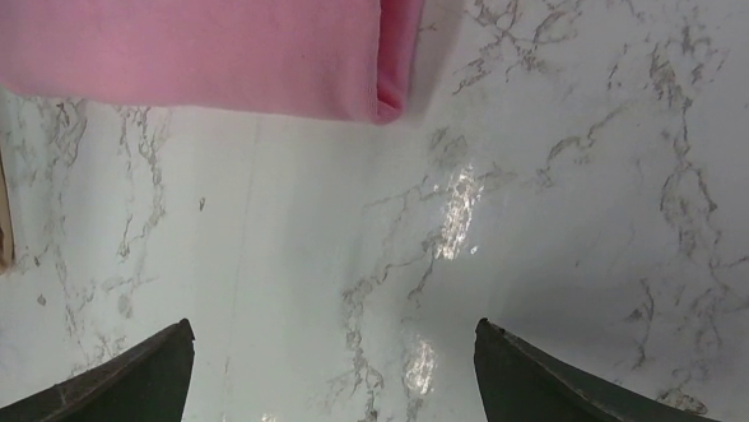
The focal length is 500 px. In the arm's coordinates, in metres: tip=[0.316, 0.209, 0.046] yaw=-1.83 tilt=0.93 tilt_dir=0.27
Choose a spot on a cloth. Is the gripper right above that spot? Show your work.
Cloth: at (297, 37)
Going straight down, the gripper lands at: (386, 317)
Offset right in the image ≈ -0.010 m
Offset up in the image ≈ 0.088 m
Image right, in the arm's axes = (cos(yaw), sin(yaw)) = (cos(-1.83), sin(-1.83)) = (-0.256, -0.967)
Image up, in the arm's axes = (-sin(yaw), cos(yaw)) = (0.967, -0.256)
Move = offset right × image right + offset up × image up = -0.010 × (-0.256, -0.967) + 0.088 × (0.967, -0.256) = (0.088, -0.013) m
Goal = tip + move = (0.316, 0.209) + (0.088, -0.013) = (0.404, 0.196) m
Distance to move = √(0.088² + (-0.013)²) = 0.089 m
Lined up (within 0.02 m)? 0.089 ≥ 0.02, so no
